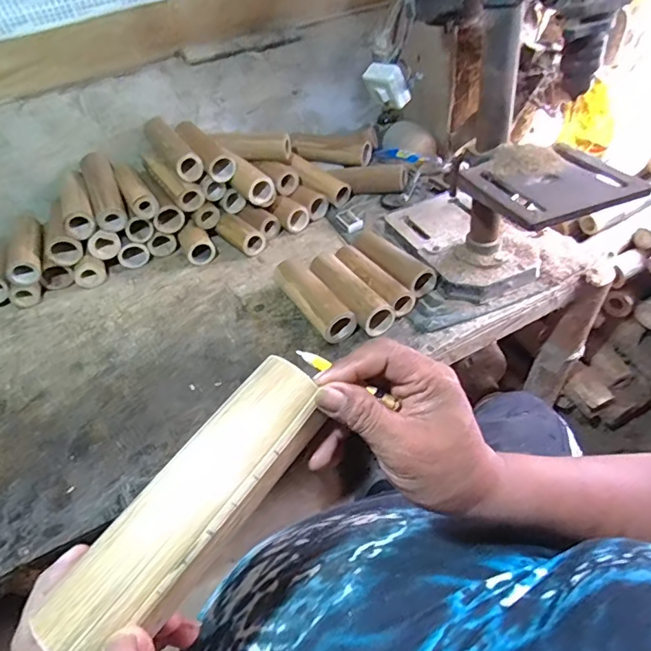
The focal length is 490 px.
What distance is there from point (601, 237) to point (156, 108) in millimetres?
945

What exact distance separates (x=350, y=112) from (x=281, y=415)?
3.520ft

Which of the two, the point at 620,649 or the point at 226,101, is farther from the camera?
the point at 226,101

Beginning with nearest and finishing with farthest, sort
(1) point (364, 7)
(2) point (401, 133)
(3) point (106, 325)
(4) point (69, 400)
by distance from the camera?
(4) point (69, 400) → (3) point (106, 325) → (1) point (364, 7) → (2) point (401, 133)

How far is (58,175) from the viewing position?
0.98 m

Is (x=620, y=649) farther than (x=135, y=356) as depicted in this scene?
No

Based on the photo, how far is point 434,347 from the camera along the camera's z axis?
75.0 cm

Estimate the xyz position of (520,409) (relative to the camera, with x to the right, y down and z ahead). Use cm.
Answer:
(27.0, 11.6, 68.4)

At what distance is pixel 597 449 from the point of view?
1.22m

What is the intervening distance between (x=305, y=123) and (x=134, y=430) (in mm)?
810

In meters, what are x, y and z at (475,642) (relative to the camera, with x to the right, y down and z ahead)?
(0.080, 0.170, 0.265)

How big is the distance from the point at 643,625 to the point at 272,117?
1.10 meters

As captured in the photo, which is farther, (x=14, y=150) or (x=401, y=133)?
(x=401, y=133)

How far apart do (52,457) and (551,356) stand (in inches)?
34.60

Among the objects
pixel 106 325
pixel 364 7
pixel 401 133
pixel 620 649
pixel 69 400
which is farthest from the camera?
pixel 401 133

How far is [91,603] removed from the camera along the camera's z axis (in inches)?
9.03

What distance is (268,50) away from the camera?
1025mm

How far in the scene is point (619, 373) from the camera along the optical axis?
1.07 metres

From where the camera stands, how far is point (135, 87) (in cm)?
96.9

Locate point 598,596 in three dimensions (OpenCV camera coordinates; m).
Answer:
(0.139, 0.138, 0.251)

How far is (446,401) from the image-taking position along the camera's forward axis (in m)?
0.29

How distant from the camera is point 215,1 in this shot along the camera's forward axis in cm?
92.6

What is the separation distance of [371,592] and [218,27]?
1029 millimetres
